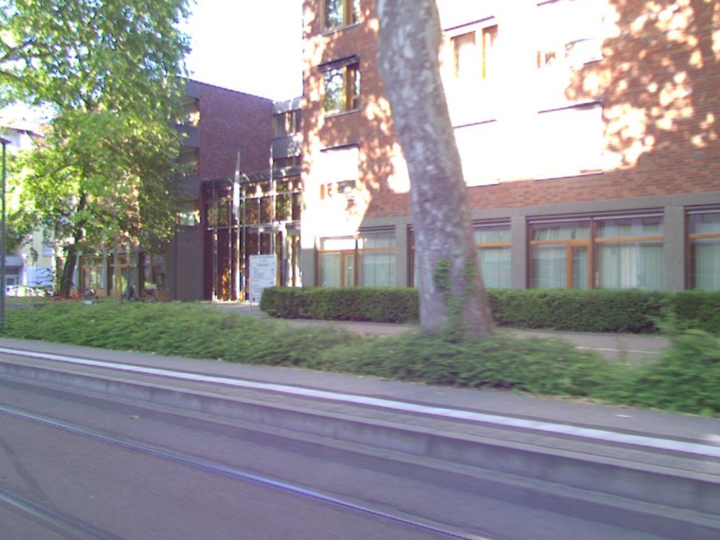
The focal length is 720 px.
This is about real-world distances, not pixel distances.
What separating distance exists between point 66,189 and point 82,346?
31200 mm

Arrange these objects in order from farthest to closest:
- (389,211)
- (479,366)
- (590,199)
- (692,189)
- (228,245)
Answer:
1. (228,245)
2. (389,211)
3. (590,199)
4. (692,189)
5. (479,366)

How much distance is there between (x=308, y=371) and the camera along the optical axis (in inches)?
387

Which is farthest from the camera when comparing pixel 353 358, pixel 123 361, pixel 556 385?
pixel 123 361

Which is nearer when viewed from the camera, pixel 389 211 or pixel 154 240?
pixel 389 211

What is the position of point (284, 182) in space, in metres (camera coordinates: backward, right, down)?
(-40.02, -4.17, -4.72)

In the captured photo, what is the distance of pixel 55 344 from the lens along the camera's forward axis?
15190mm

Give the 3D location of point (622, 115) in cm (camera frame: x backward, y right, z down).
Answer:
(-1877, 694, -396)

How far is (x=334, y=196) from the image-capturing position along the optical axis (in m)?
26.1

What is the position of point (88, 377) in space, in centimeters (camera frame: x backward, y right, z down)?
(-922, -344, 133)

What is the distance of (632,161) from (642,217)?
1454mm

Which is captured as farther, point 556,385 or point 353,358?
point 353,358

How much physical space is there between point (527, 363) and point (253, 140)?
42.4 m

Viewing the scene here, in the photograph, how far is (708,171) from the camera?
56.8 feet

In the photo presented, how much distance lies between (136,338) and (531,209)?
476 inches

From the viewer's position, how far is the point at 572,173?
64.9 ft

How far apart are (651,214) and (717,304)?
11.9 feet

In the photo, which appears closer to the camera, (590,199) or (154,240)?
(590,199)

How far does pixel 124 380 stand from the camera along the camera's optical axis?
8872mm

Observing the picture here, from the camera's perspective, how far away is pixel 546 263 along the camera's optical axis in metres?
20.9

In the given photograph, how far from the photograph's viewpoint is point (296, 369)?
405 inches

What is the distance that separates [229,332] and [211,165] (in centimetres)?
3518

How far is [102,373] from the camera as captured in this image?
946 cm
